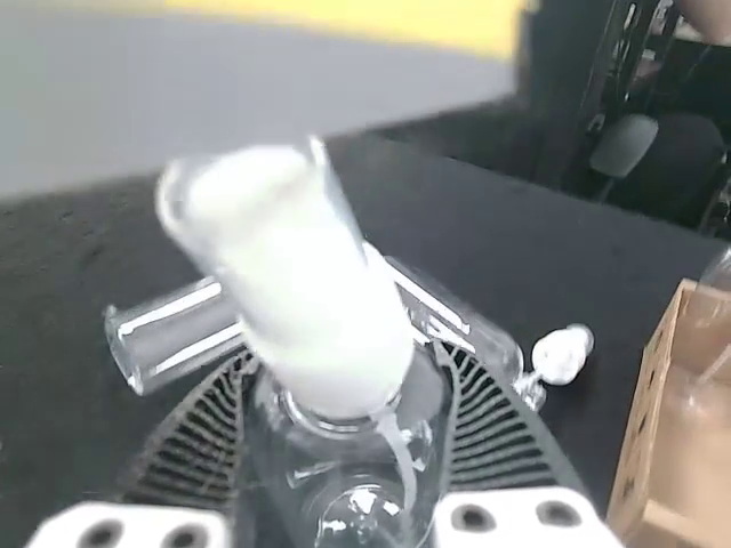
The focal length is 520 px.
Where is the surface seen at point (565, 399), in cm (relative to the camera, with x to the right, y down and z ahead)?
(10.0, 6.3, 25.3)

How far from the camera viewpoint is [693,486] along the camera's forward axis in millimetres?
221

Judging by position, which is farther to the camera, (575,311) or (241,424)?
(575,311)

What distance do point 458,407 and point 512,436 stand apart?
0.012 metres

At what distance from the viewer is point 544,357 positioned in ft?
0.837

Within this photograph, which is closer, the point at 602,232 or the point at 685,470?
the point at 685,470

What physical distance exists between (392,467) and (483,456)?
21 mm

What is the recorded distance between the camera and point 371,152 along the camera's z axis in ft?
1.417

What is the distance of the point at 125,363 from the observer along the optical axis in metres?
0.261

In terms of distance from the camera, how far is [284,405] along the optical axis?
107mm

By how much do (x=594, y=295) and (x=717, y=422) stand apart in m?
0.090

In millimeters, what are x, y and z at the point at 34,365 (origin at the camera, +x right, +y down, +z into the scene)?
(-161, 48, 259)

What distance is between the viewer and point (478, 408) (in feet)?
0.333

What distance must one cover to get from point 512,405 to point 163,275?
0.838ft

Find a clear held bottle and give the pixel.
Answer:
(343, 490)

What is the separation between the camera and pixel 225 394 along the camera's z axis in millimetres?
105

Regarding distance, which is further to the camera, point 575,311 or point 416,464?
point 575,311

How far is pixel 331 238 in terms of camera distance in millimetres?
81
